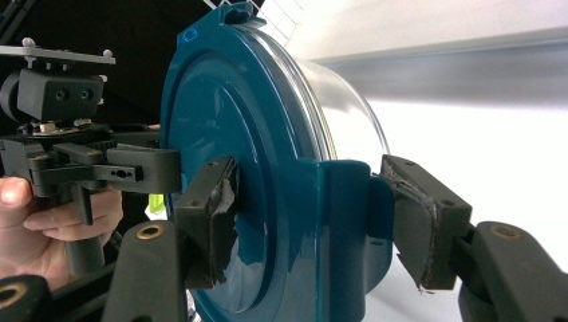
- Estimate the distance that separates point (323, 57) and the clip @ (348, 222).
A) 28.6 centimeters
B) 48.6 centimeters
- A
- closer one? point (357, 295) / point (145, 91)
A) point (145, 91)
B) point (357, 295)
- B
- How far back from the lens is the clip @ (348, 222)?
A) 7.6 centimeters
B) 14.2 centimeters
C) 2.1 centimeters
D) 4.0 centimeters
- A
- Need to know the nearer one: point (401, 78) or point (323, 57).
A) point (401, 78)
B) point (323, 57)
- A
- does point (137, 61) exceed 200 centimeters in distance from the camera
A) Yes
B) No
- B
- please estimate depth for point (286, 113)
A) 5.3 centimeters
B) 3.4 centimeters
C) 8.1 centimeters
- C
